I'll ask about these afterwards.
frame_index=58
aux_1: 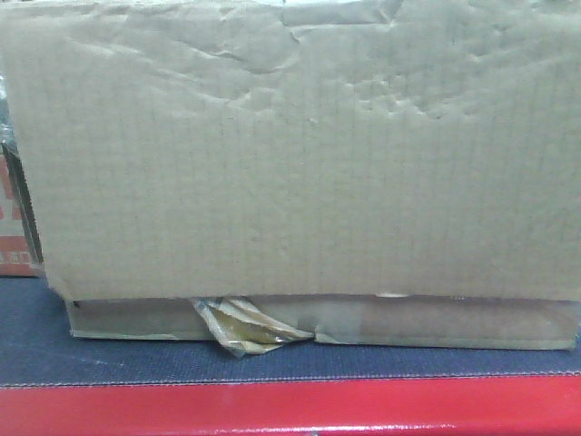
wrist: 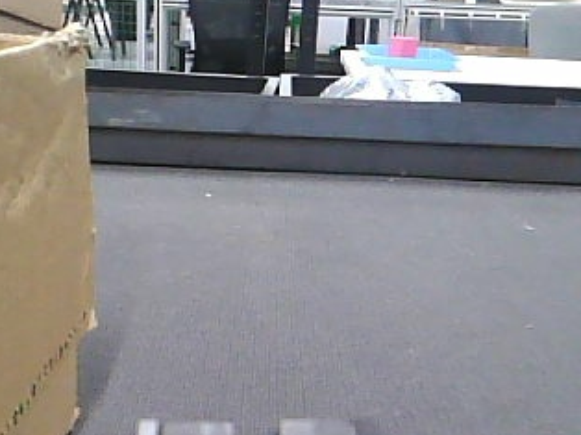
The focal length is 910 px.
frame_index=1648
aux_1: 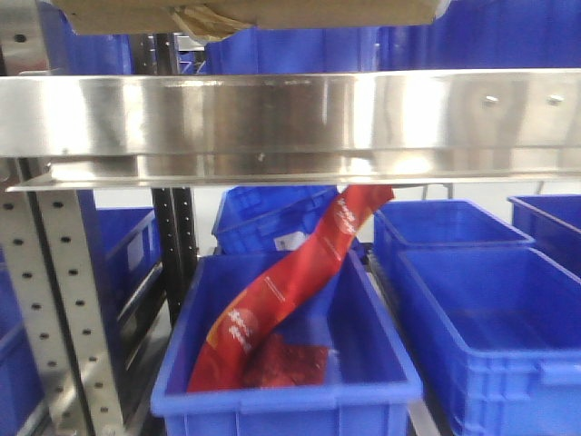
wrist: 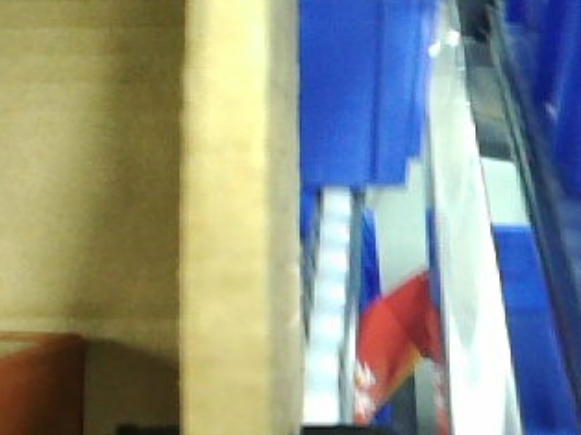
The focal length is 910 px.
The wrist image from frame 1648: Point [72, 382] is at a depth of 24.6 cm.
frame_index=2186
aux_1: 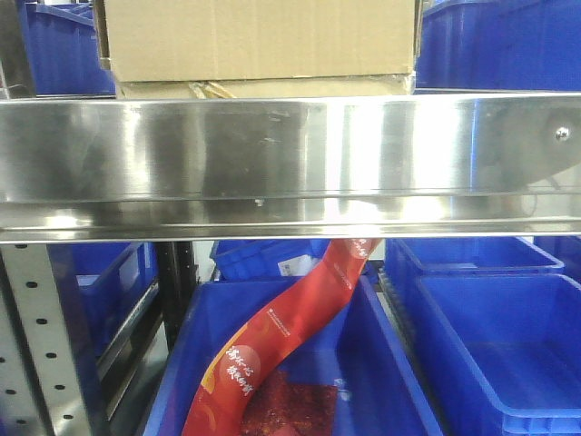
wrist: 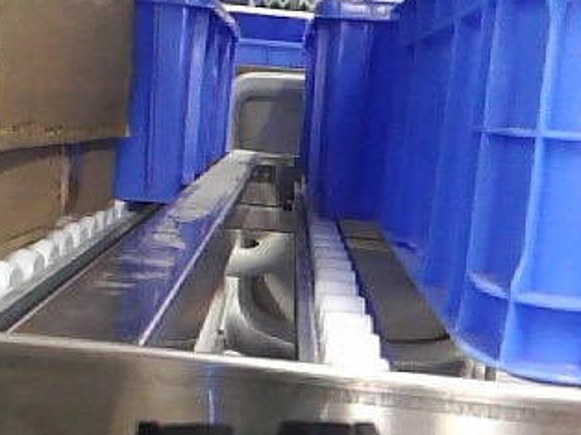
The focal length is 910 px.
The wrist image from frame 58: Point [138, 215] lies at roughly 82.3 cm from the camera.
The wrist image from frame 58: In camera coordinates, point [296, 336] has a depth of 58.2 cm.
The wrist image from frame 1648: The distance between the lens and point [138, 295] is 26.6 cm.
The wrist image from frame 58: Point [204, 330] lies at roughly 58.4 cm from the camera.
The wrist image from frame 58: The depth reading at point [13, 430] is 34.2 cm.
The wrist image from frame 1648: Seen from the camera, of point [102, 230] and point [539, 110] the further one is point [539, 110].
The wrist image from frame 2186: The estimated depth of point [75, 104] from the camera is 55.0 cm.
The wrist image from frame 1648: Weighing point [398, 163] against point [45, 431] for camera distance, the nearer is point [45, 431].
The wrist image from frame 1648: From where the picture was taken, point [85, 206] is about 26.2 cm away.
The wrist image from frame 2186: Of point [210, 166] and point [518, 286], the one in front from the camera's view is point [518, 286].
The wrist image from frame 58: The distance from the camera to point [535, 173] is 104.7 cm.
